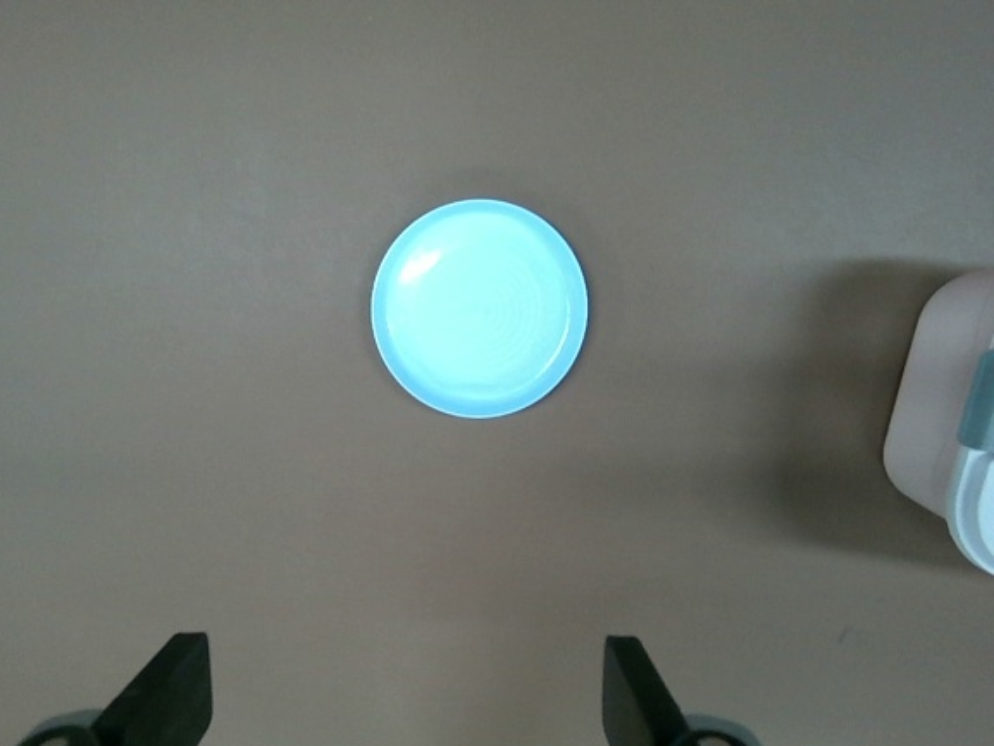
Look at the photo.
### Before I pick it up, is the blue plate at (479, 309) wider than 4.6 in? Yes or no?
yes

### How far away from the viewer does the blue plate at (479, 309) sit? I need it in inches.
Estimated at 23.1 in.

